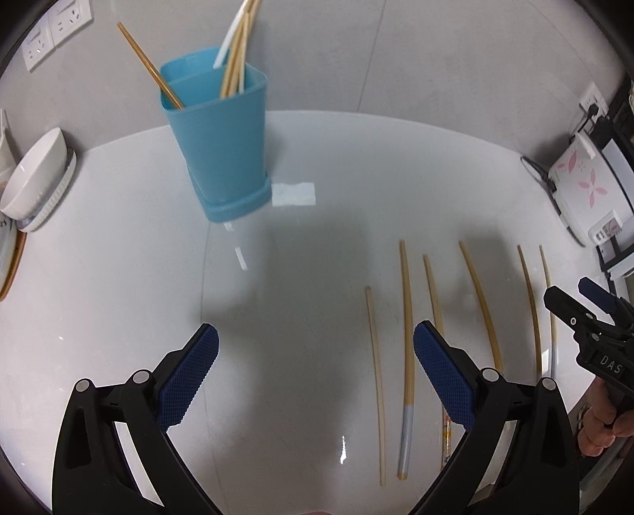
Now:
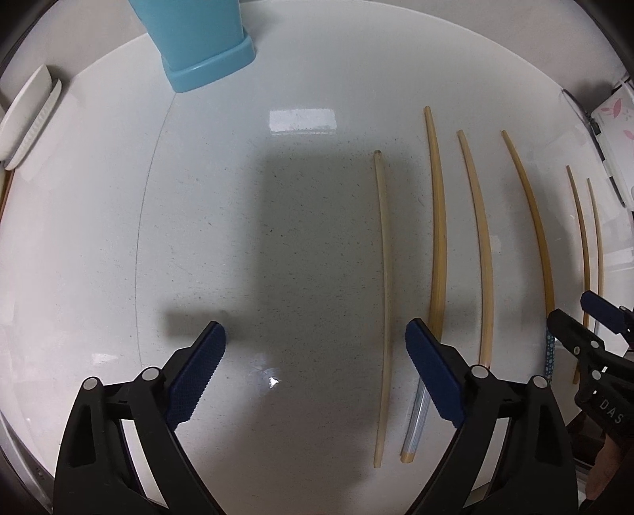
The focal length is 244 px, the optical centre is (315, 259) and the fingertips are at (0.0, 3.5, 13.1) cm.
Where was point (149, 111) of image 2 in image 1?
[189, 234]
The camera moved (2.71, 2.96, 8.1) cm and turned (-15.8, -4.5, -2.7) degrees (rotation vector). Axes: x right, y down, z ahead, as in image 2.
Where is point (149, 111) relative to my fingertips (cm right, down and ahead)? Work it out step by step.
Match in image 1: (189, 234)
Lens distortion: too large to triangulate
Depth ≈ 13.8 cm
Right of the camera ≈ -13.7 cm
Down from the camera ≈ -12.2 cm
From the fingertips = (right, down, depth) − fingertips = (-13.7, -12.2, 13.8) − (0.0, 3.5, 13.1) = (-13.7, -15.7, 0.7) cm
Would closing now pinch that exact spot? no
